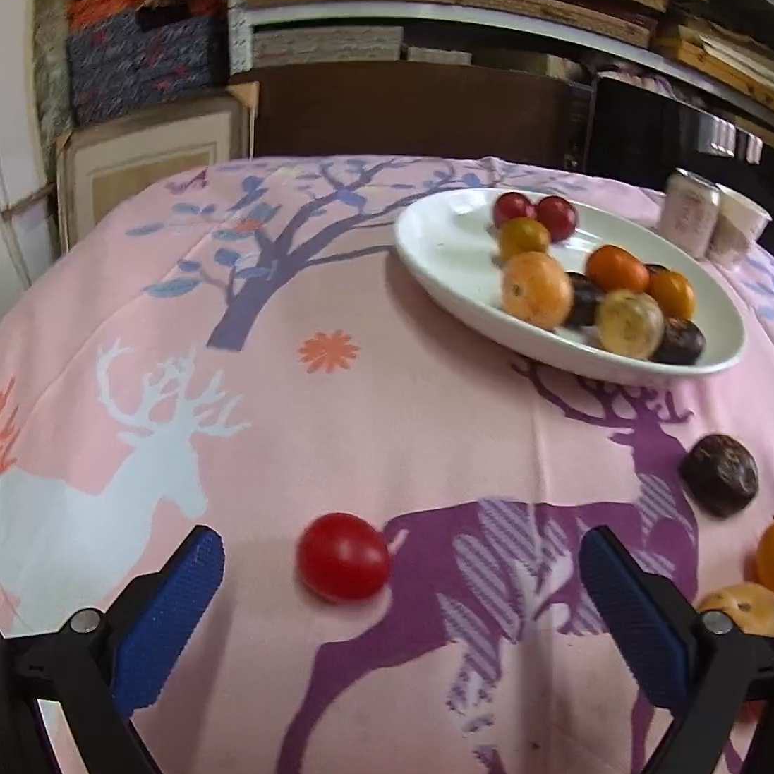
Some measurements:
Question: If the arms must not cross, with one working from the image's left and the other from its right, which object goes to the left arm, the red tomato seen at x=344, y=566 or the dark passion fruit seen at x=720, y=475?
Answer: The red tomato.

Question: Suppose the yellow fruit seen at x=745, y=609 gets flicked horizontally so it leaves the picture as soon as possible. Does it go right or left?
Answer: Right.

Question: Keeping the yellow fruit seen at x=745, y=609 visible while masking the red tomato seen at x=344, y=566, from which side of the image should a card slide in: left or right?
Answer: Left.

